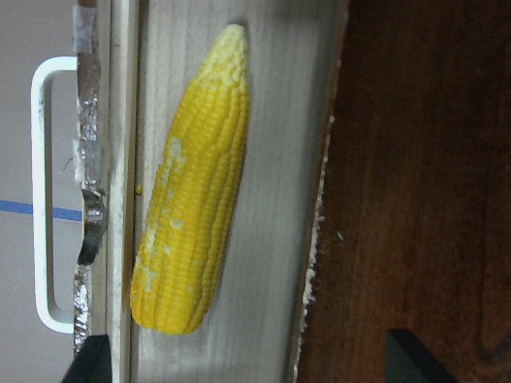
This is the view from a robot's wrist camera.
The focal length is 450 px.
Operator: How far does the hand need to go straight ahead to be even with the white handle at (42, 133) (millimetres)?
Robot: 122 mm
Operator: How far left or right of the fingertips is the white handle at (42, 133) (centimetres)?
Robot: Left: 11.5 cm
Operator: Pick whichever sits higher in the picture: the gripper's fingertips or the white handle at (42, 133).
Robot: The white handle at (42, 133)
